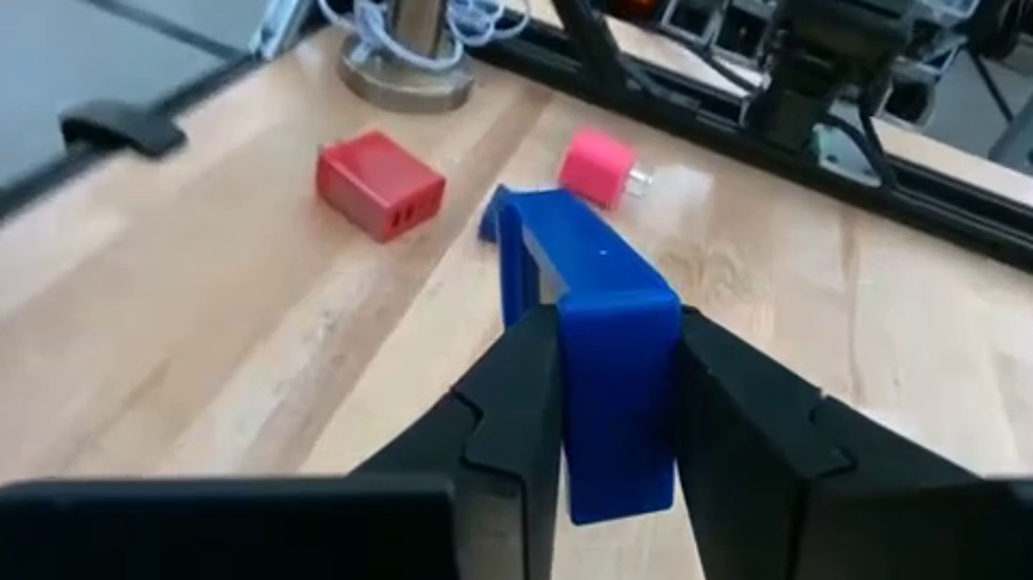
**Question:** Let me know whether the red block at (374, 180) exceeds 4 cm in width. True or false?
**Answer:** True

